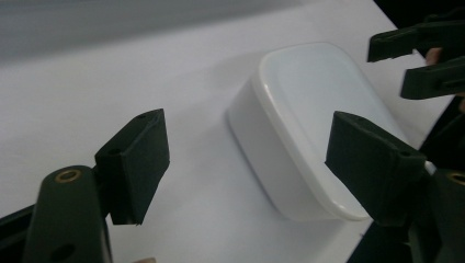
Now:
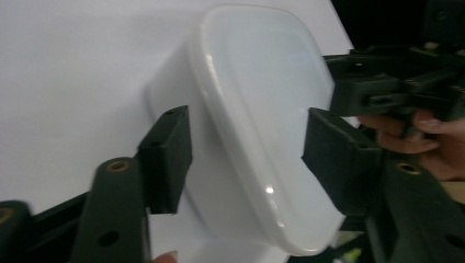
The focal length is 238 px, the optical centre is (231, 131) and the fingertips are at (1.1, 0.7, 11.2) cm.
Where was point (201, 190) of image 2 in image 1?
[270, 181]
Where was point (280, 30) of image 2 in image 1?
[319, 57]
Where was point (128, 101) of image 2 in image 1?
[213, 124]
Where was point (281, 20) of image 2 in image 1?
[320, 49]
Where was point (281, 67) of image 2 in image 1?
[322, 84]
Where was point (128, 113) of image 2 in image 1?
[213, 132]
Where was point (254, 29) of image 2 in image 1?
[298, 60]
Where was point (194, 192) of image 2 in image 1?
[265, 182]
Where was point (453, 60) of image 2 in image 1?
out of view
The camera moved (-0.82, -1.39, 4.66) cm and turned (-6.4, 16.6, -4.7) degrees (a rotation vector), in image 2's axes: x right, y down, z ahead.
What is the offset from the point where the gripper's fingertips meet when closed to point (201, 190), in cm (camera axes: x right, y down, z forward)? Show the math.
Same point in image 1: (270, 181)
Lens distortion: small
Corrected for the turn = (270, 181) rotated by (6.4, -16.6, 4.7) degrees = (197, 154)
Parallax in y = 154 − 190 = -36 px
Pixels from centre = 154 − 131 = 23 px
Depth = (focal length × move down − pixels from centre × move ahead) ÷ parallax = (238 × (-1.39) − 23 × 4.66) ÷ (-36) = (-330.82 − 107.18) ÷ (-36) = -438 ÷ (-36) = 12.2 cm
Right of the camera = (x − centre x) × depth ÷ focal length = (201 − 231) × 12.2 ÷ 238 = -1.5 cm
Down from the camera = (y − centre y) × depth ÷ focal length = (190 − 131) × 12.2 ÷ 238 = 3.0 cm
From the fingertips = (right, down, depth) − fingertips = (-1.5, 3.0, 12.2) − (1.1, 0.7, 11.2) = (-2.6, 2.3, 1.0) cm
Between the fingers? no
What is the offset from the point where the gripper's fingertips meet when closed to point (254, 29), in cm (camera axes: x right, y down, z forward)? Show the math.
Same point in image 1: (298, 60)
Lens distortion: small
Corrected for the turn = (298, 60) rotated by (6.4, -16.6, 4.7) degrees = (235, 36)
Parallax in x = 235 − 254 = -19 px
Pixels from centre = 235 − 231 = 4 px
Depth = (focal length × move right − pixels from centre × move ahead) ÷ parallax = (238 × (-0.82) − 4 × 4.66) ÷ (-19) = (-195.16 − 18.64) ÷ (-19) = -213.8 ÷ (-19) = 11.3 cm
Right of the camera = (x − centre x) × depth ÷ focal length = (254 − 231) × 11.3 ÷ 238 = 1.1 cm
Down from the camera = (y − centre y) × depth ÷ focal length = (29 − 131) × 11.3 ÷ 238 = -4.8 cm
From the fingertips = (right, down, depth) − fingertips = (1.1, -4.8, 11.3) − (1.1, 0.7, 11.2) = (0.0, -5.5, 0.1) cm
Between the fingers? no
